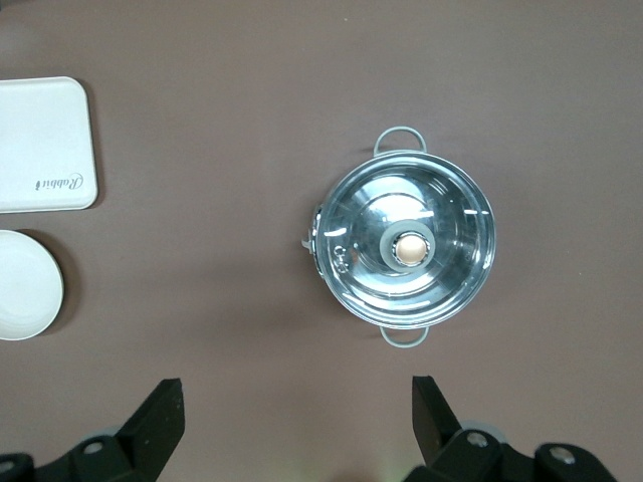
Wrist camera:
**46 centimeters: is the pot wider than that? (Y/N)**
N

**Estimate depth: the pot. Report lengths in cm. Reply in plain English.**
It's about 47.3 centimeters away.

